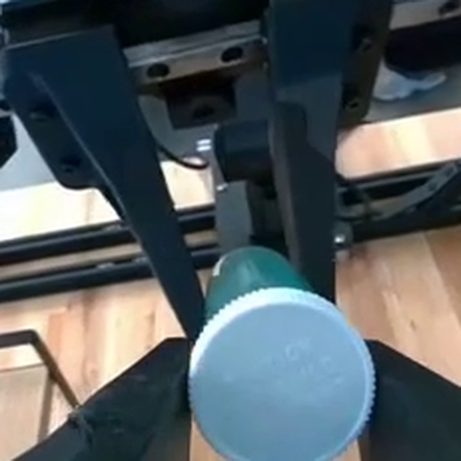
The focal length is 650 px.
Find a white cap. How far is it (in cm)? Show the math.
Pixel: (284, 366)
Edge pixels: (190, 381), (374, 381)
Apparent size = 374 - 190 = 184 px
True size ≈ 2.6 cm
Distance from the camera = focal length · true size / apparent size = 650 · 2.6 / 184 = 9.2 cm
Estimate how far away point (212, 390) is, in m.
0.09
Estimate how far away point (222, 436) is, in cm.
9.2
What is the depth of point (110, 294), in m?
0.64
